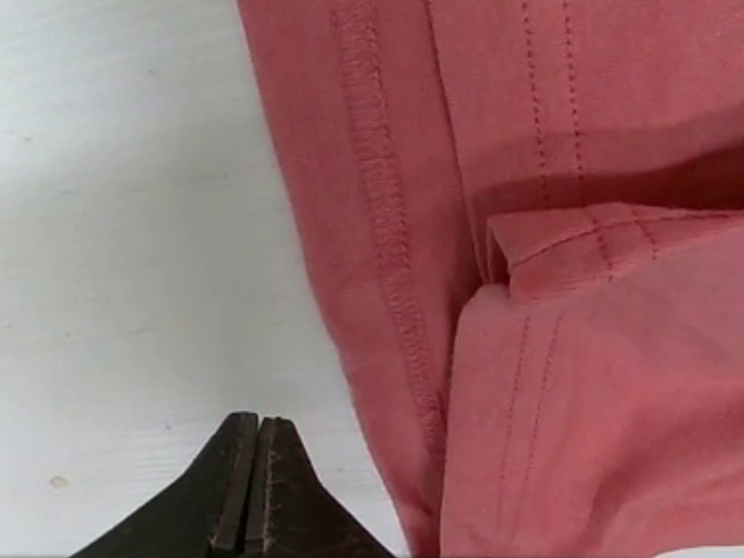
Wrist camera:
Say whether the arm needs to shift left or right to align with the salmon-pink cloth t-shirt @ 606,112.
Right.
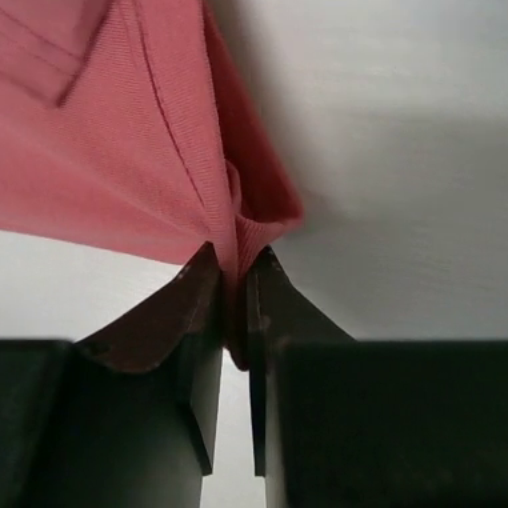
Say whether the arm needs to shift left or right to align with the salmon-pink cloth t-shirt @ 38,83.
Left.
